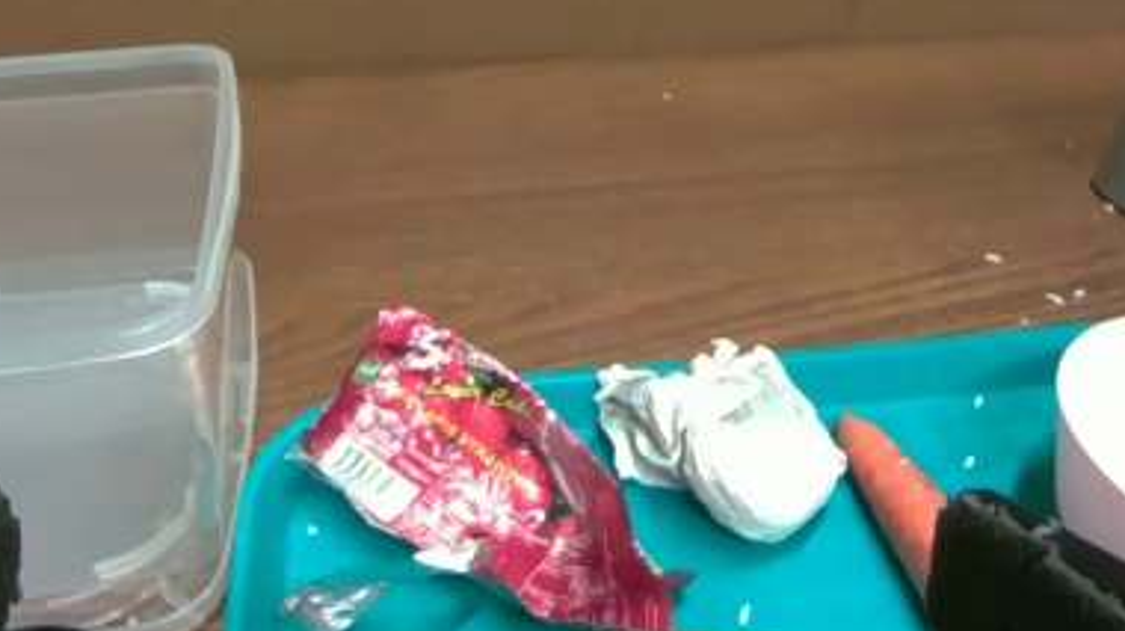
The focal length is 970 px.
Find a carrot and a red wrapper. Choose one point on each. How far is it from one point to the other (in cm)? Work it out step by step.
Carrot: at (904, 499), depth ≈ 28.7 cm
Red wrapper: at (457, 463), depth ≈ 30.5 cm
Offset across the image ≈ 13.4 cm
Depth offset = 30.5 - 28.7 = 1.8 cm
Distance = √(offset across the image² + depth offset²) = √(13.4² + 1.8²) = 13.5 cm
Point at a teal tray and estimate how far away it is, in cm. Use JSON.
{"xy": [806, 593], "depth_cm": 27.7}
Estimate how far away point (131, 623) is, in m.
0.26
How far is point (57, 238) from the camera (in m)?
0.40
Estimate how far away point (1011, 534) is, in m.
0.08
